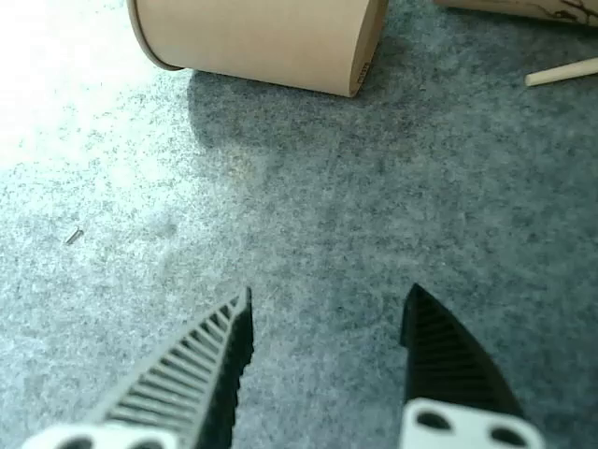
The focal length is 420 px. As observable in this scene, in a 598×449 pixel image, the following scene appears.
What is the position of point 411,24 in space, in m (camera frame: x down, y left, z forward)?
(-0.077, -0.048, 0.169)

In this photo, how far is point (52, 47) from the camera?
0.731 feet

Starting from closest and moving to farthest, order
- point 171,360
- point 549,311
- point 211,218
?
point 171,360, point 549,311, point 211,218

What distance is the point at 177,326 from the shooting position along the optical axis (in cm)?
16.6

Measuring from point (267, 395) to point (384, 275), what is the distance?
0.06m

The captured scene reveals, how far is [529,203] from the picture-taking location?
14.4 centimetres

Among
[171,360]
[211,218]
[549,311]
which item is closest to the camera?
[171,360]

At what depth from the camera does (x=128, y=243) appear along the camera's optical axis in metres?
0.18

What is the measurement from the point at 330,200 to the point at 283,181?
0.02 meters

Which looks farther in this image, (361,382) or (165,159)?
(165,159)

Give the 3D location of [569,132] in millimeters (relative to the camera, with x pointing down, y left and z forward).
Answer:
(-30, -97, 148)

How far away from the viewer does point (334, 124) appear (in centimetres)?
16.3

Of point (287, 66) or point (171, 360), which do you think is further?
point (287, 66)

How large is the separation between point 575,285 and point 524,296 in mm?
16

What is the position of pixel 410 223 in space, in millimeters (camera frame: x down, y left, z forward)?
(1, -42, 149)

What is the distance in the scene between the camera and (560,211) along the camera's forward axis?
0.465 ft

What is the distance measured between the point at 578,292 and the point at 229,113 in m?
0.14

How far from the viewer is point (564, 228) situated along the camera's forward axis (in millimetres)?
140

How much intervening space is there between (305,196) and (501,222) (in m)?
0.07

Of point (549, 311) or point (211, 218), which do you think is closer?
point (549, 311)

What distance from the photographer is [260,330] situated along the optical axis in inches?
6.14

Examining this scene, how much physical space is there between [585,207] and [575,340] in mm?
44

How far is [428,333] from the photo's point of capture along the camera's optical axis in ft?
0.33
